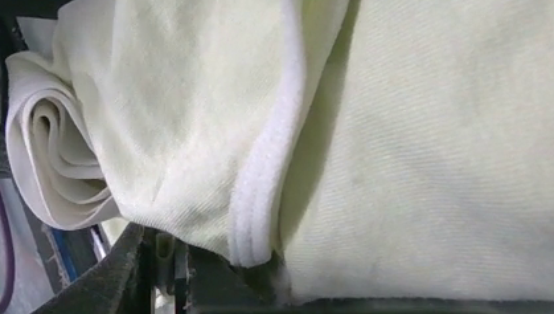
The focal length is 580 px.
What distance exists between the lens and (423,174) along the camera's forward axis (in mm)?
73

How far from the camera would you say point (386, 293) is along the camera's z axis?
9.0cm

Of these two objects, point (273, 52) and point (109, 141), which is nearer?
point (273, 52)

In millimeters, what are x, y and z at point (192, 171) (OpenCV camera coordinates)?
(-15, 3, 101)

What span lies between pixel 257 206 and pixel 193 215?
1.6cm

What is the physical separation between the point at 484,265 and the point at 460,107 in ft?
0.063

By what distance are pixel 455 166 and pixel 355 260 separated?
25 millimetres

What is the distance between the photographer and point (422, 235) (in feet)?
0.250

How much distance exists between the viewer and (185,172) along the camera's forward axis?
0.336ft

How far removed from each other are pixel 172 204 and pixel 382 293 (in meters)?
0.040

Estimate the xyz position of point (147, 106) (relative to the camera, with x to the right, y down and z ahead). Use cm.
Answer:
(-2.6, -1.0, 11.2)

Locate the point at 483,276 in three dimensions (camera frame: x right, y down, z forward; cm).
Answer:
(2.4, 1.4, 7.2)

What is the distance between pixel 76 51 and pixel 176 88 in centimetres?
4.1

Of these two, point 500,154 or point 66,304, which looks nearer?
point 500,154

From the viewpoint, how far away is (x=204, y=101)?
0.335ft

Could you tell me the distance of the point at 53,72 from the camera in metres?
0.141

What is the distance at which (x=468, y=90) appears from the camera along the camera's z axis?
6.6 centimetres

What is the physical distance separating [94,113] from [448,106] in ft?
0.275

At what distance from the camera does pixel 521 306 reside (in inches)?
3.17

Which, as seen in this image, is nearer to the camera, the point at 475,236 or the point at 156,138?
the point at 475,236

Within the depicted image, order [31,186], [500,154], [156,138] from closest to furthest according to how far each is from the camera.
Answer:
[500,154], [156,138], [31,186]

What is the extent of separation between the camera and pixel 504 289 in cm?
7.2

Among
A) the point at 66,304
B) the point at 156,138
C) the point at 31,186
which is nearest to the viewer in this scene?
the point at 66,304
